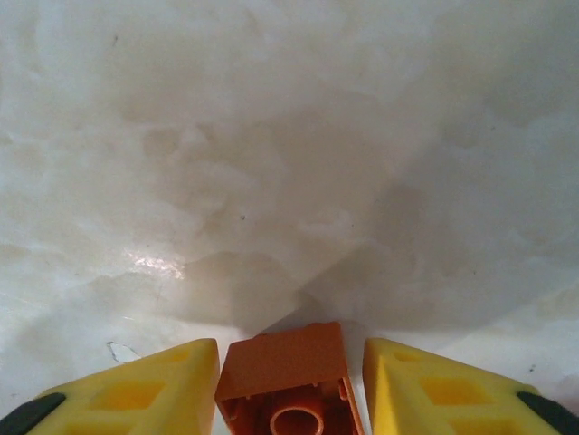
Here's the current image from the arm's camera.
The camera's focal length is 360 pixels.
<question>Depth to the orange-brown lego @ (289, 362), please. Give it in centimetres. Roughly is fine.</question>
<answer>It's roughly 9 cm from the lens.</answer>
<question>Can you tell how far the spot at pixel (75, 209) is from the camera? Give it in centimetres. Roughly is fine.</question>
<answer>9 cm.</answer>
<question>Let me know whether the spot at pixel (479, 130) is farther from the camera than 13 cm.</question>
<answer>No</answer>
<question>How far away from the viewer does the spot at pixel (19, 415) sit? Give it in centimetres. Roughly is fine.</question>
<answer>6 cm or so.</answer>
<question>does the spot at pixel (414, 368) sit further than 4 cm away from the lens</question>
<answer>Yes</answer>
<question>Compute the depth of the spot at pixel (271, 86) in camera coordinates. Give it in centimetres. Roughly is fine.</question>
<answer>I'd say 8 cm.</answer>
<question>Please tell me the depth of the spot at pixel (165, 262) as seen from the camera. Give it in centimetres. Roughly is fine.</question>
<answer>Its depth is about 10 cm.</answer>
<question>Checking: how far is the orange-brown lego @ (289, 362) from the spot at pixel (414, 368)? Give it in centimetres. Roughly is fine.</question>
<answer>About 3 cm apart.</answer>
